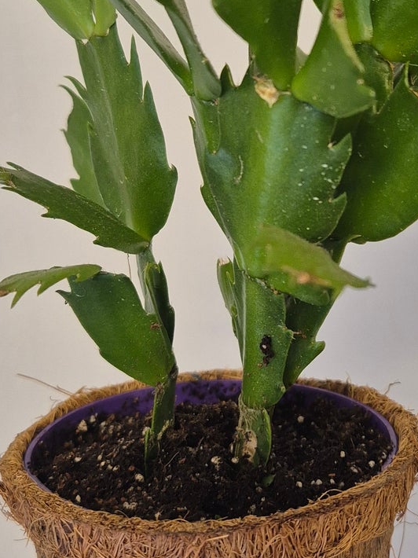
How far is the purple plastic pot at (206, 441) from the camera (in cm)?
23.9
